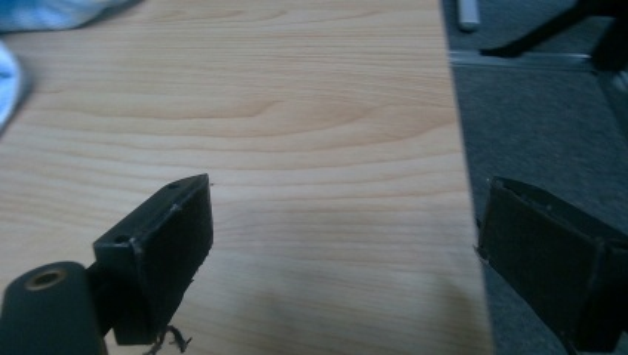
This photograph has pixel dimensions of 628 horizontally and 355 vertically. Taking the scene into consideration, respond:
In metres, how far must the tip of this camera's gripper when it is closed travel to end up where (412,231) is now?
0.034

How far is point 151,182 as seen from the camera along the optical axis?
146 millimetres

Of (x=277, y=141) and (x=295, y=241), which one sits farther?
(x=277, y=141)

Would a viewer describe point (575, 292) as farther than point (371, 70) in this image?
No

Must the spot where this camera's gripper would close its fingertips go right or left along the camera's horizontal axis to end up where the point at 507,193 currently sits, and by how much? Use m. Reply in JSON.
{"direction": "right", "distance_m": 0.041}

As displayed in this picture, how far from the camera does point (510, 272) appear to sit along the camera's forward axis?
82 mm

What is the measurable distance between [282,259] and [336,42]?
147 mm

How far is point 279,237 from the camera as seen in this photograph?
125mm

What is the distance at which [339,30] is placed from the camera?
0.696 ft

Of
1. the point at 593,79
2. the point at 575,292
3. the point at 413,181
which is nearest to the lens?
the point at 575,292

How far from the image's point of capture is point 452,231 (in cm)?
12.2

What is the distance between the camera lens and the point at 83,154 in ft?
0.525

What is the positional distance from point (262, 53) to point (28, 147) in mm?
136

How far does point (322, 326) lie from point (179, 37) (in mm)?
208

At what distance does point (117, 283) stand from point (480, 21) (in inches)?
56.98

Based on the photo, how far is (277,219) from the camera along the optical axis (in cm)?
13.0

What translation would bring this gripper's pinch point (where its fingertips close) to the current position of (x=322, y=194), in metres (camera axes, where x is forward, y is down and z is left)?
(0.024, 0.001, 0.005)

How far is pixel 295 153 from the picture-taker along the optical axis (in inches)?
5.94

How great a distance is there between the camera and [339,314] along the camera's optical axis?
0.350 ft

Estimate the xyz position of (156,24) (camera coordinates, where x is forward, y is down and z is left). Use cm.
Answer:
(23.4, -11.2, 11.5)

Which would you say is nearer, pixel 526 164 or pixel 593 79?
pixel 526 164

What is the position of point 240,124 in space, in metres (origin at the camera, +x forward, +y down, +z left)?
(0.165, -0.027, 0.037)

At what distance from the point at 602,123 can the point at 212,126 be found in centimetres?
111.5

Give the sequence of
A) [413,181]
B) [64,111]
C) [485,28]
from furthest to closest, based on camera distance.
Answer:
[485,28], [64,111], [413,181]

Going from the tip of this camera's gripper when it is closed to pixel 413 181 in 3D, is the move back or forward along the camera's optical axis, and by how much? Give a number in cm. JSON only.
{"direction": "forward", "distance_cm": 2.5}

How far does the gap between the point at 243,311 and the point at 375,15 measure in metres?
0.204

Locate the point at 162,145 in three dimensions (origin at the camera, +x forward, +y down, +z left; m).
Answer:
(0.160, -0.016, 0.075)
